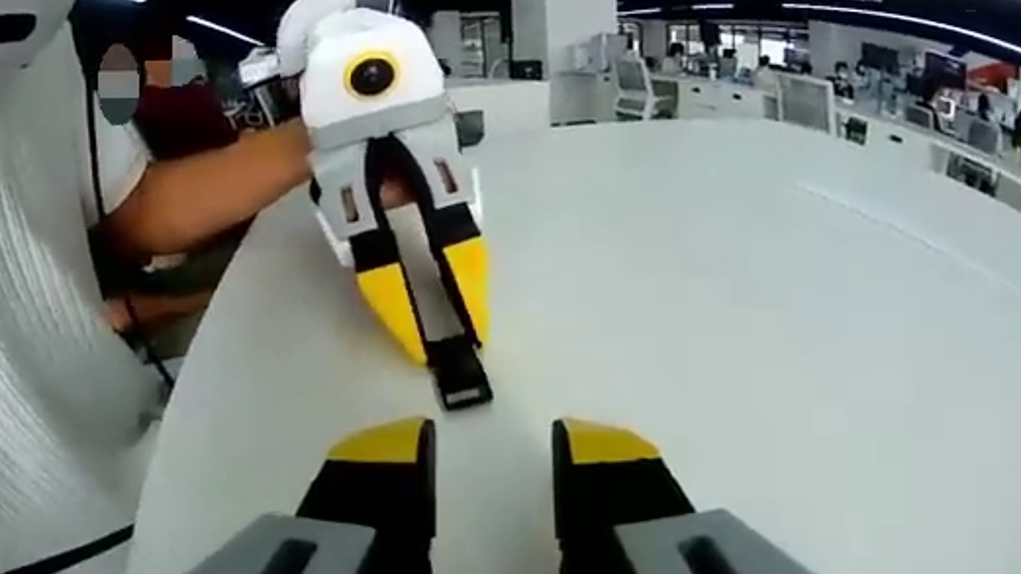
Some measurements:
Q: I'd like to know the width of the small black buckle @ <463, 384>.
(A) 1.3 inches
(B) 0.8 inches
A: (B) 0.8 inches
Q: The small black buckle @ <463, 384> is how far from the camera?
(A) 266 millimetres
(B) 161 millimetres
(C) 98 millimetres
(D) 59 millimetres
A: (B) 161 millimetres
